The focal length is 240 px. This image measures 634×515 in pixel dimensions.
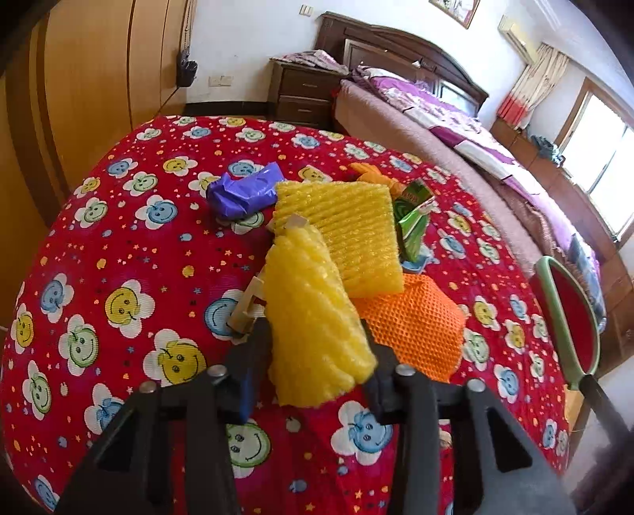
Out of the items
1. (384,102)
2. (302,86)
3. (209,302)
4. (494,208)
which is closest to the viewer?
(209,302)

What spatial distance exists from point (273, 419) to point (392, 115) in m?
1.296

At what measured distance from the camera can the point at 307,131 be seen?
31.6cm

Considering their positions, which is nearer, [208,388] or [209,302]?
[208,388]

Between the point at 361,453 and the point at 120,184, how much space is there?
0.960 ft

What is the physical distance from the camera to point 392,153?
34.8 cm

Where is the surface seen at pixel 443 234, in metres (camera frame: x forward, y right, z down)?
(0.243, 0.143, -0.031)

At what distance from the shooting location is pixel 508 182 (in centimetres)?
70.3

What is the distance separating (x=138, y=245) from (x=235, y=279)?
83 millimetres

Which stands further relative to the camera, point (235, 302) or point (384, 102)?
point (384, 102)

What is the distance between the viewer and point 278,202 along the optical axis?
15.3 cm

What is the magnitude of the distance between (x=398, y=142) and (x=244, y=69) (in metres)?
1.264

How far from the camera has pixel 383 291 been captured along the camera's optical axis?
13.2 centimetres

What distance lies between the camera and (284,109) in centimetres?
137.4

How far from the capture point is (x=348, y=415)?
11.4cm

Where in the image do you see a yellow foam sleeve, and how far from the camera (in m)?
(313, 316), 0.088 m

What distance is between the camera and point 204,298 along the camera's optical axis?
13.8 cm

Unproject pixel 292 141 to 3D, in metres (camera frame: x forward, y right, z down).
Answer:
(0.287, -0.028, -0.156)
